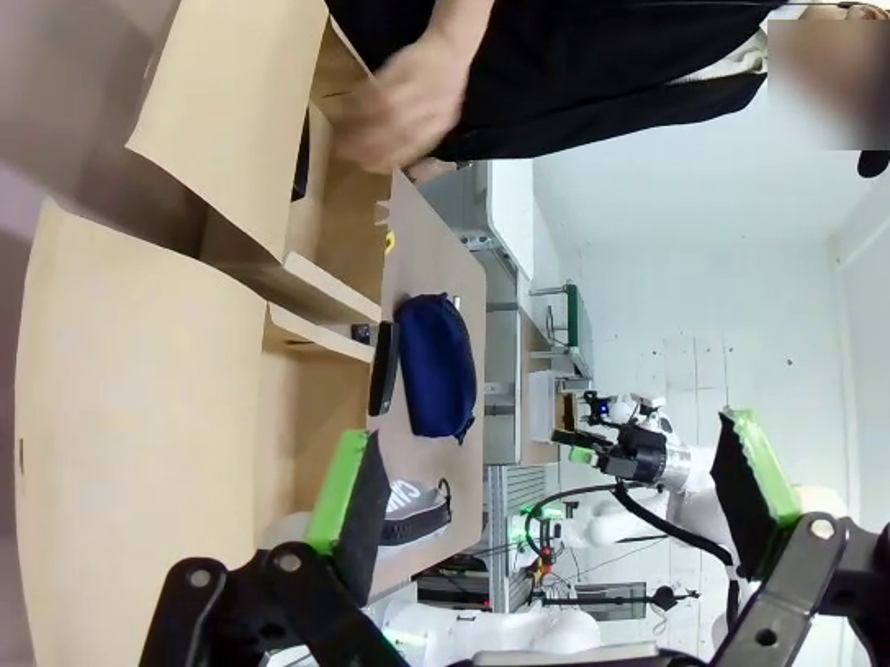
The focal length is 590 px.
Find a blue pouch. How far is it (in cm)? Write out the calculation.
Location: (440, 380)
Edge pixels: (425, 294), (449, 436)
Size in pixels = sqrt((449 - 425)^2 + (436 - 294)^2) = 144 px
Real size: about 22.0 cm
Distance = focal length * real size / size in pixels = 590 * 22.0 / 144 = 90.1 cm
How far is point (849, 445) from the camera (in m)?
2.95
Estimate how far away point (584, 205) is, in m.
3.25
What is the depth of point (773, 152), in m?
2.60
